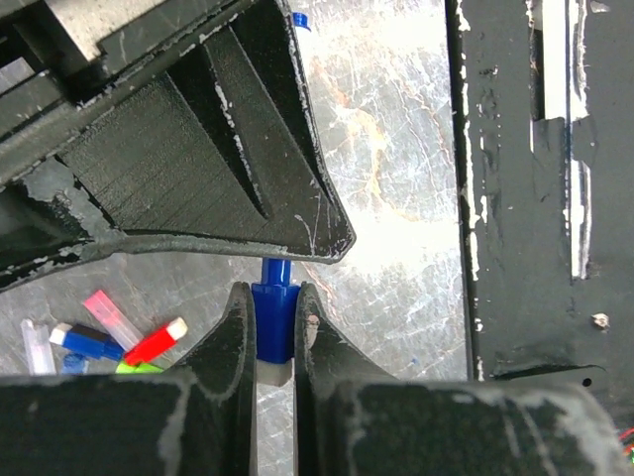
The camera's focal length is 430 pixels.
- the spot at pixel (316, 345)–the spot at pixel (244, 301) distance (cm): 3.6
- the spot at pixel (416, 308) distance to camera (cm): 27.1
- closer to camera (the spot at pixel (336, 221) vs the spot at pixel (149, 21)): spot at pixel (149, 21)
- the spot at pixel (149, 21) to the spot at pixel (416, 308) straight line (cm): 23.9
- closer to viewer the spot at pixel (316, 345) vs the spot at pixel (465, 36): spot at pixel (316, 345)
- lens-to-spot at pixel (244, 301) distance (cm): 12.0
